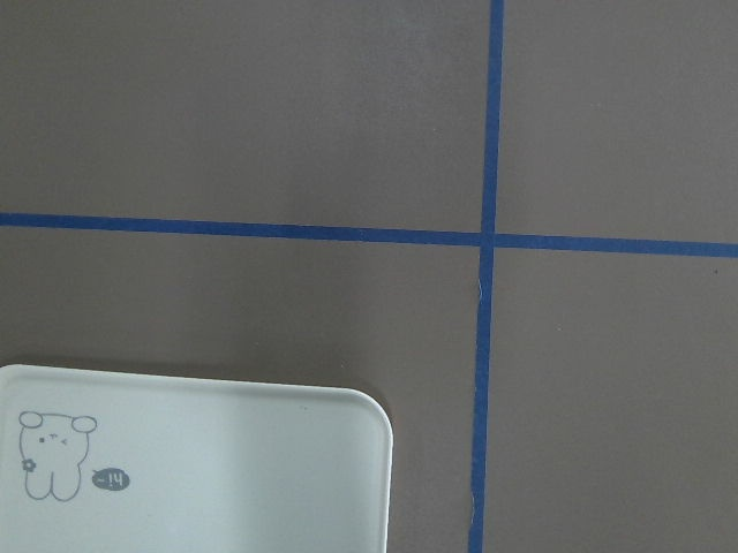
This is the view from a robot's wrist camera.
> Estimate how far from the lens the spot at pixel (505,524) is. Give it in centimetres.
37.8 centimetres
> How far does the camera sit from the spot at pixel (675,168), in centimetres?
38.7 centimetres
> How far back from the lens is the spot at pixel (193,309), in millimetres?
398 millimetres
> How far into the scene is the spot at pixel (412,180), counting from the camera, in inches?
15.6 inches
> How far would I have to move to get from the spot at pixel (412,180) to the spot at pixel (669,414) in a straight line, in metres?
0.249 metres
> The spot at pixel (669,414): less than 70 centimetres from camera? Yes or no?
yes
